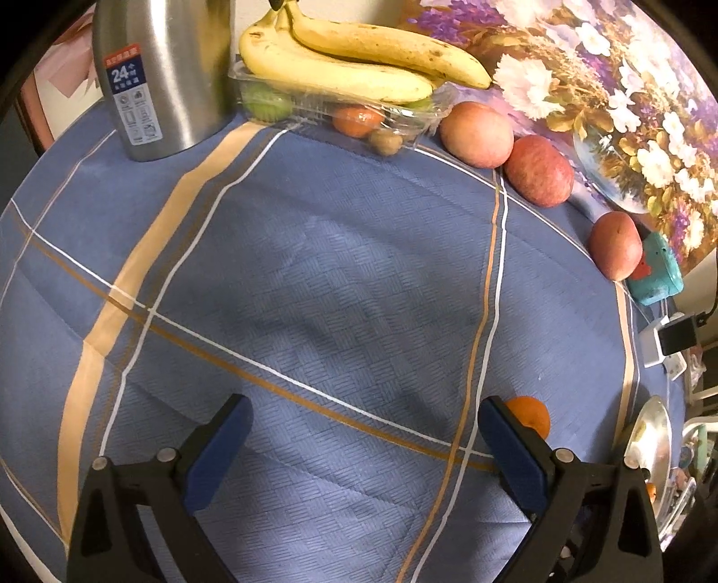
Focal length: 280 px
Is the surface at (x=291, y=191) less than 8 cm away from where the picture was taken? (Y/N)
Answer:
N
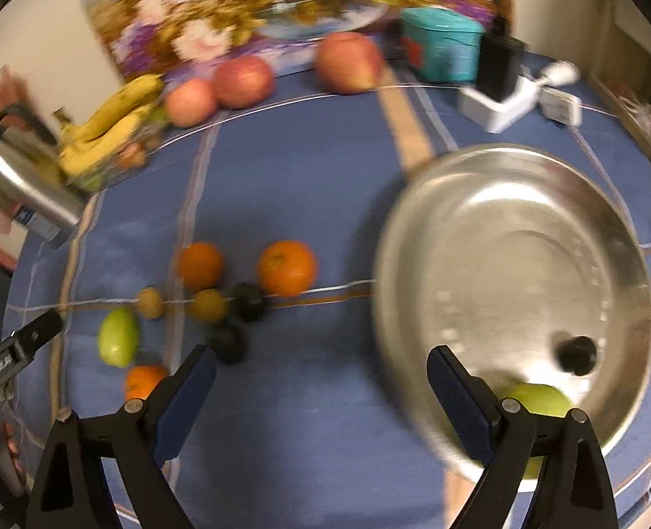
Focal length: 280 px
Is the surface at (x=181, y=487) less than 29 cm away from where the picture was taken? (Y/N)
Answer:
Y
